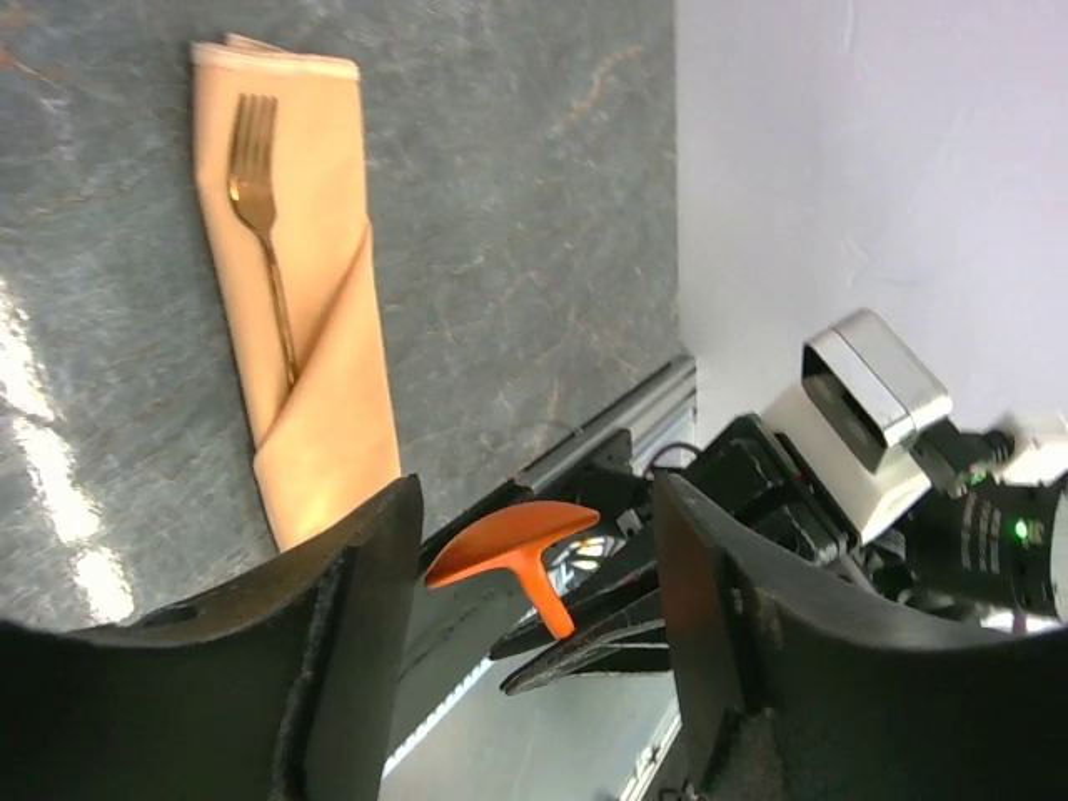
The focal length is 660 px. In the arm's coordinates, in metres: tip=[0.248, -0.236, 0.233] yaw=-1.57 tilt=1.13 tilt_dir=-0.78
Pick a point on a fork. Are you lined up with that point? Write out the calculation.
Fork: at (251, 191)
Going straight down, the gripper lands at: (97, 395)
Gap right in the picture ≈ 0.069 m
Gap up in the picture ≈ 0.089 m
Picture right, in the arm's axes = (cos(yaw), sin(yaw)) = (cos(-1.57), sin(-1.57)) = (0.001, -1.000)
Picture up, in the arm's axes = (-sin(yaw), cos(yaw)) = (1.000, 0.001)
Move = gap right × picture right + gap up × picture up = 0.069 × (0.001, -1.000) + 0.089 × (1.000, 0.001) = (0.089, -0.069) m
Goal = tip + move = (0.248, -0.236) + (0.089, -0.069) = (0.337, -0.305) m
Distance to move = √(0.089² + (-0.069)²) = 0.113 m
Lined up (within 0.02 m)? 0.113 ≥ 0.02, so no
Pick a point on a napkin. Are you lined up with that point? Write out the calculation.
Napkin: at (324, 434)
Going straight down, the gripper lands at: (97, 395)
Gap right in the picture ≈ 0.098 m
Gap up in the picture ≈ -0.034 m
Picture right, in the arm's axes = (cos(yaw), sin(yaw)) = (cos(-1.57), sin(-1.57)) = (0.001, -1.000)
Picture up, in the arm's axes = (-sin(yaw), cos(yaw)) = (1.000, 0.001)
Move = gap right × picture right + gap up × picture up = 0.098 × (0.001, -1.000) + (-0.034) × (1.000, 0.001) = (-0.034, -0.098) m
Goal = tip + move = (0.248, -0.236) + (-0.034, -0.098) = (0.214, -0.334) m
Distance to move = √((-0.034)² + (-0.098)²) = 0.104 m
Lined up (within 0.02 m)? 0.104 ≥ 0.02, so no
